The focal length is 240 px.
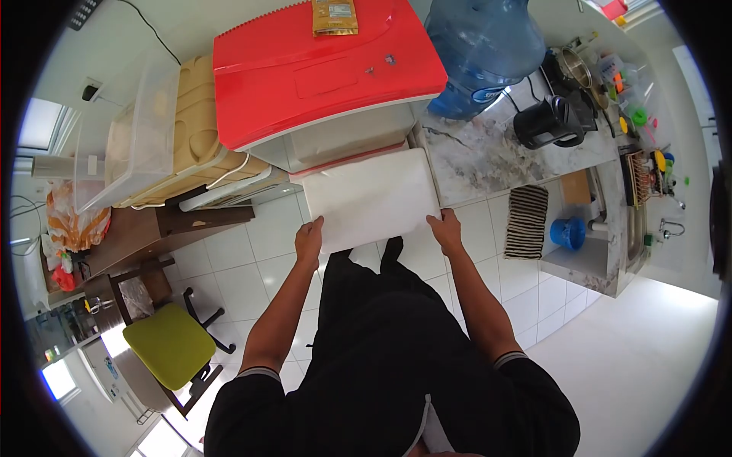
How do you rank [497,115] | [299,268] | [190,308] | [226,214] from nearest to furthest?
1. [299,268]
2. [497,115]
3. [226,214]
4. [190,308]

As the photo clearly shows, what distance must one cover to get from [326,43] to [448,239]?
48.0cm

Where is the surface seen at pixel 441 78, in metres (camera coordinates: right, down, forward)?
(0.112, -0.224, 0.309)

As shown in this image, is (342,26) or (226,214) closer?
(342,26)

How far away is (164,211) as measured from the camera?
1.824ft

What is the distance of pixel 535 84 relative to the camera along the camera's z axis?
0.613 m

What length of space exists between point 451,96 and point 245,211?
1.243 m

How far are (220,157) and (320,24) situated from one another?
1.045 ft

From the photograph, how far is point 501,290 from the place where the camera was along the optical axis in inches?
56.43

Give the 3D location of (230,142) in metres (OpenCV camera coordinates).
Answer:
(-0.220, -0.123, 0.307)

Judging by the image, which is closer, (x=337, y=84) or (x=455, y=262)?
(x=337, y=84)

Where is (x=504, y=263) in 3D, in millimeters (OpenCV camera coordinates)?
(927, 299, 1409)

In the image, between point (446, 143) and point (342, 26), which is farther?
point (446, 143)

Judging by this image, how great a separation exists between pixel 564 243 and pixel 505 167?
3.800ft

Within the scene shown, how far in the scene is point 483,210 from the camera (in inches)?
55.57

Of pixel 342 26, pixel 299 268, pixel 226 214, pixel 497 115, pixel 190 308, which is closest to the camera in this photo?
pixel 342 26

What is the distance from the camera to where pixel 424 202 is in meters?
0.653

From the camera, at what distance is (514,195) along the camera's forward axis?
141.3cm

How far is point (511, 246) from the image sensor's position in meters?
1.407

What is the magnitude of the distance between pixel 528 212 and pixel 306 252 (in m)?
1.566

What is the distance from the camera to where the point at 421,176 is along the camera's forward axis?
654 millimetres

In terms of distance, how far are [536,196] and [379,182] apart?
4.593ft

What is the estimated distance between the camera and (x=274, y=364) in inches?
13.11
